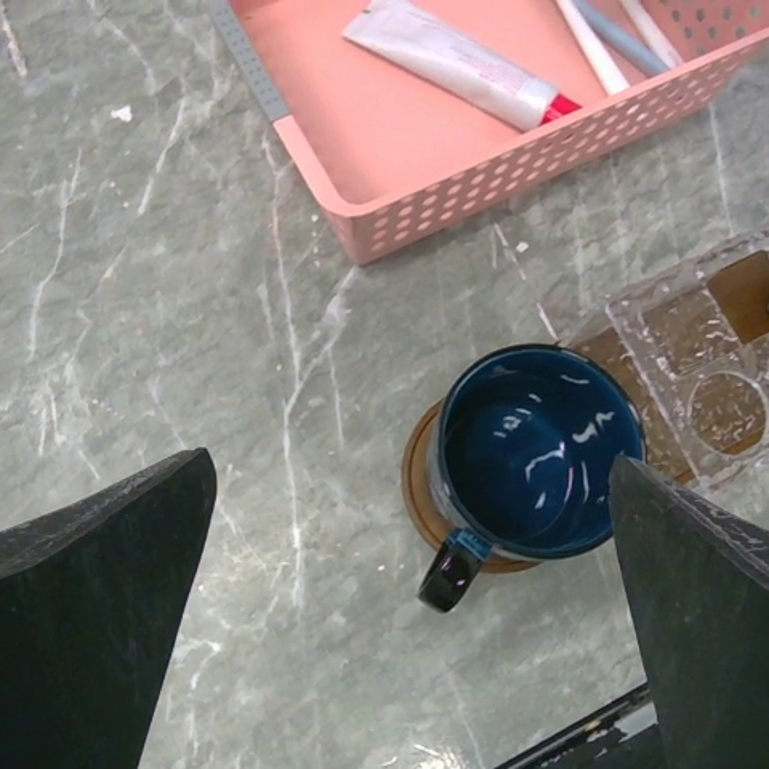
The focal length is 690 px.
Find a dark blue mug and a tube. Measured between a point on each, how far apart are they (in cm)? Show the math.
Dark blue mug: pixel (535, 428), depth ≈ 35.5 cm
Tube: pixel (394, 31), depth ≈ 44.0 cm
Gap across the image ≈ 26.1 cm
Depth gap = 44.0 − 35.5 = 8.5 cm
Distance = √(gap across the image² + depth gap²) = √(26.1² + 8.5²) = 27.4 cm
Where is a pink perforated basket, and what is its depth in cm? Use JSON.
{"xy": [407, 161], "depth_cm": 43.3}
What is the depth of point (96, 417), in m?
0.379
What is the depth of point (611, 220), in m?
0.439
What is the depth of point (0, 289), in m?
0.391
